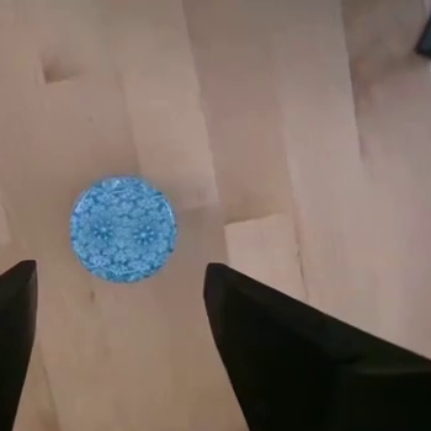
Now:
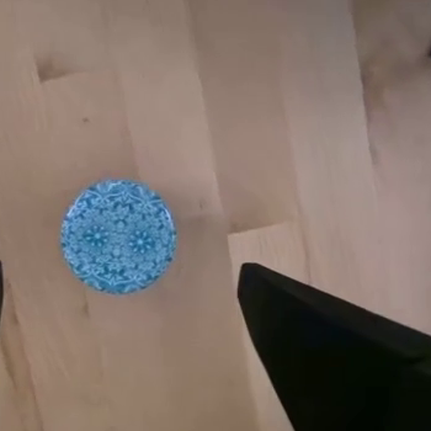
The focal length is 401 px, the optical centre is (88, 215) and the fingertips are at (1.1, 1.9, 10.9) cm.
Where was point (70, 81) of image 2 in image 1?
[75, 83]
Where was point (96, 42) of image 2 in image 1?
[99, 44]
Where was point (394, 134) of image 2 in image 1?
[382, 129]
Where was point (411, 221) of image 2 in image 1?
[398, 212]
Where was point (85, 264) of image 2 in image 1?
[92, 255]
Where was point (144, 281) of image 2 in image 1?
[148, 270]
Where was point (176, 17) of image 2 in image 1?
[174, 18]
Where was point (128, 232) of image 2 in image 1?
[133, 225]
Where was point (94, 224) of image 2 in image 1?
[100, 219]
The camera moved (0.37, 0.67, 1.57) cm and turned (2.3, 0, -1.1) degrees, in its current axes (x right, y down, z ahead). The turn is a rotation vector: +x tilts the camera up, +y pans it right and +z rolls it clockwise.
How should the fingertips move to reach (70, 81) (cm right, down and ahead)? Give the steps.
In image 1: (75, 83)
Lens distortion: small
With the camera's turn undone = (75, 83) rotated by (-2.3, 0, 1.1) degrees = (78, 100)
Parallax in y = 100 − 81 = 19 px
Pixels from centre = 100 − 215 = -115 px
Depth = (focal length × move down − pixels from centre × move ahead) / parallax = (401 × 0.67 − (-115) × 1.57) / 19 = (268.67 − (-180.55)) / 19 = 449.22 / 19 = 23.6 cm
Right of the camera = (x − centre x) × depth / focal length = (70 − 88) × 23.6 / 401 = -1.1 cm
Down from the camera = (y − centre y) × depth / focal length = (81 − 215) × 23.6 / 401 = -7.9 cm
From the fingertips = (right, down, depth) − fingertips = (-1.1, -7.9, 23.6) − (1.1, 1.9, 10.9) = (-2.2, -9.8, 12.7) cm
If I closed now, would that point be between the fingertips? no
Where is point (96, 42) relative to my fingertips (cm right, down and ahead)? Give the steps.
In image 1: (99, 44)
Lens distortion: small
With the camera's turn undone = (99, 44) rotated by (-2.3, 0, 1.1) degrees = (102, 63)
Parallax in y = 63 − 42 = 21 px
Pixels from centre = 63 − 215 = -152 px
Depth = (focal length × move down − pixels from centre × move ahead) / parallax = (401 × 0.67 − (-152) × 1.57) / 21 = (268.67 − (-238.64)) / 21 = 507.31 / 21 = 24.2 cm
Right of the camera = (x − centre x) × depth / focal length = (96 − 88) × 24.2 / 401 = 0.5 cm
Down from the camera = (y − centre y) × depth / focal length = (42 − 215) × 24.2 / 401 = -10.4 cm
From the fingertips = (right, down, depth) − fingertips = (0.5, -10.4, 24.2) − (1.1, 1.9, 10.9) = (-0.6, -12.3, 13.3) cm
If I closed now, would that point be between the fingertips? no
